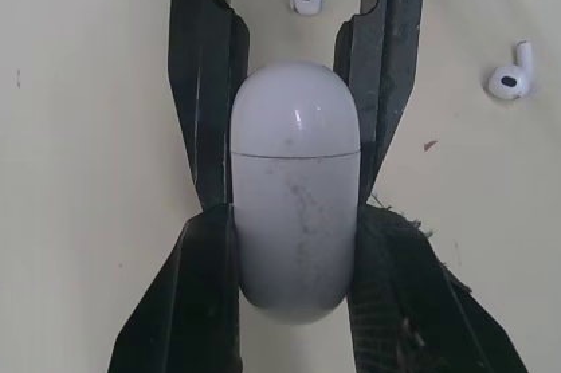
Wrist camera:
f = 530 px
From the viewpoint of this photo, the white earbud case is 8 centimetres away.
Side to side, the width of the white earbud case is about 2 centimetres.
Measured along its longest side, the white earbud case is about 4 centimetres.
